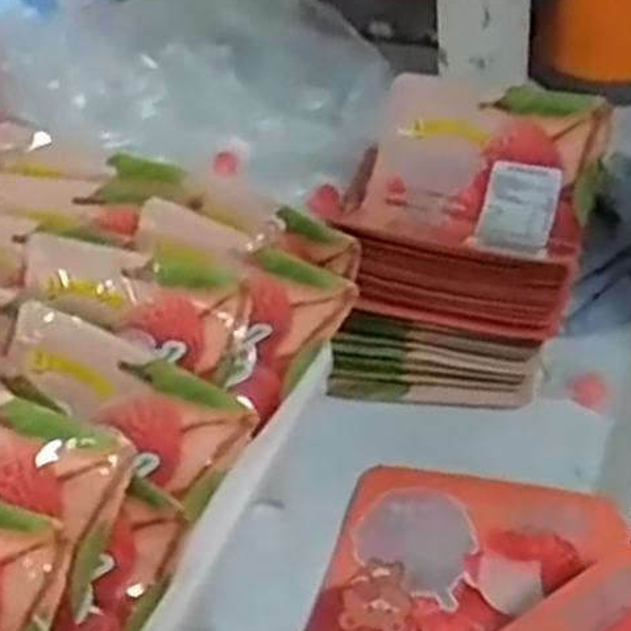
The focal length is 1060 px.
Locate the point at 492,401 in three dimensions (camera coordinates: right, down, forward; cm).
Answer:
(12.2, 6.0, 72.9)

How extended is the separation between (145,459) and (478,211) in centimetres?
35.4

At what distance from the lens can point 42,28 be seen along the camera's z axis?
37.36 inches

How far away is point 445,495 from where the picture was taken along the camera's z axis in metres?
0.66

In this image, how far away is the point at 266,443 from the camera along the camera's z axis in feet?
1.99

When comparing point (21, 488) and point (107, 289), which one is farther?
point (107, 289)

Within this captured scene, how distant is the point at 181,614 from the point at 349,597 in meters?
0.12

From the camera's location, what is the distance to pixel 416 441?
0.71 meters

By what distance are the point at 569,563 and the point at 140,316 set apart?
0.29m

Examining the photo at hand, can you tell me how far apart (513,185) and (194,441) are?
0.37 m

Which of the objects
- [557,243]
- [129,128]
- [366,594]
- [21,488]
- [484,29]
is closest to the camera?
[21,488]

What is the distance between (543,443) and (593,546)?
0.11 metres

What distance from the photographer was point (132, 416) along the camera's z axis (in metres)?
0.58

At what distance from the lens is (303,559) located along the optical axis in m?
0.63

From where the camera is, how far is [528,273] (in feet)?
2.21

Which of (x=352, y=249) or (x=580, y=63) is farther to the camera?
(x=580, y=63)

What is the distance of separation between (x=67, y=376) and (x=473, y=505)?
25.6 centimetres

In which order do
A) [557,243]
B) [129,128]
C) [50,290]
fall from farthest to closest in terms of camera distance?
[129,128]
[557,243]
[50,290]

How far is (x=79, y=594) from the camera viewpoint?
0.48m

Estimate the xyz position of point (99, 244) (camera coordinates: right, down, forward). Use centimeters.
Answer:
(-13.5, -4.3, 67.9)

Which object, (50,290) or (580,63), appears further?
(580,63)

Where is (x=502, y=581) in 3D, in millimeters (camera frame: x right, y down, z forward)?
(110, 156, 604)

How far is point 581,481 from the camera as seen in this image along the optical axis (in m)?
0.68
